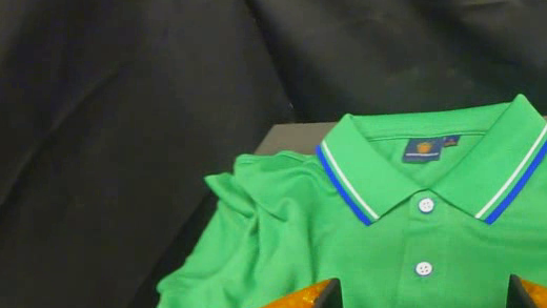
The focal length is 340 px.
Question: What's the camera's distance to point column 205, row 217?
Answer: Seen from the camera, point column 205, row 217 lies at a depth of 69 cm.

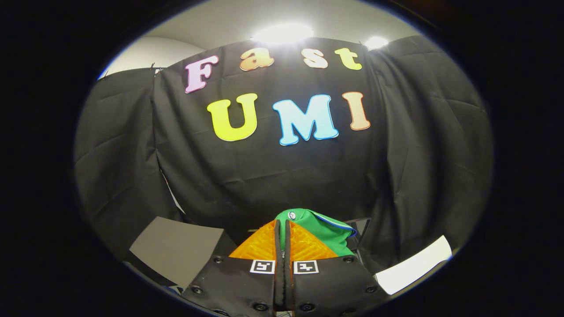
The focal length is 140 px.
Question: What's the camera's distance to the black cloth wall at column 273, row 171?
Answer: Seen from the camera, the black cloth wall at column 273, row 171 lies at a depth of 90 cm.

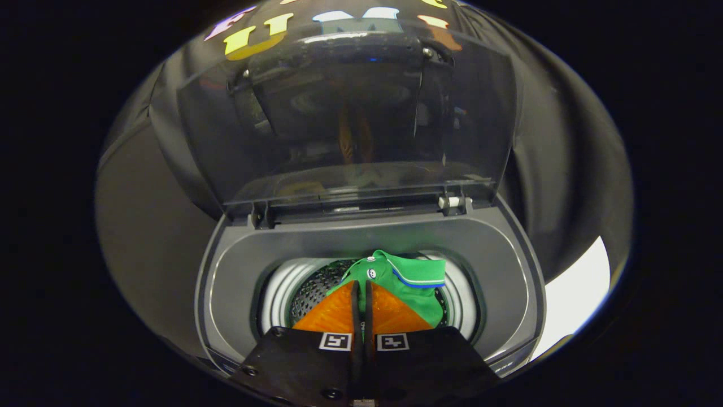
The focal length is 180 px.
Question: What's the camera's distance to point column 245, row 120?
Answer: Seen from the camera, point column 245, row 120 lies at a depth of 13 cm.

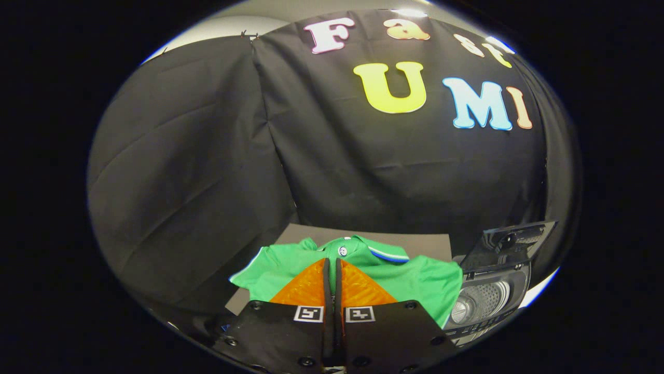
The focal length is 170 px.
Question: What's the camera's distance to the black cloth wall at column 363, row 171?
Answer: Seen from the camera, the black cloth wall at column 363, row 171 lies at a depth of 80 cm.

